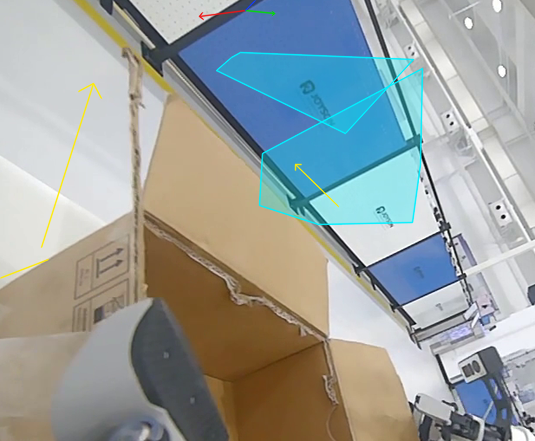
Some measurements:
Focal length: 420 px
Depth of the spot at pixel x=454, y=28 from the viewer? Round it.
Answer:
25 ft
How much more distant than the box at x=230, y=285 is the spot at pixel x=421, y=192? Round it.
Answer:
10 ft
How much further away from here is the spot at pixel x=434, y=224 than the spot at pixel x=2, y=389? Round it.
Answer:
11 ft
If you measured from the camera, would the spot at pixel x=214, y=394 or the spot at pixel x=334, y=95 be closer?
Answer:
the spot at pixel x=214, y=394
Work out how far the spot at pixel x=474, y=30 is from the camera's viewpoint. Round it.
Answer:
24 ft
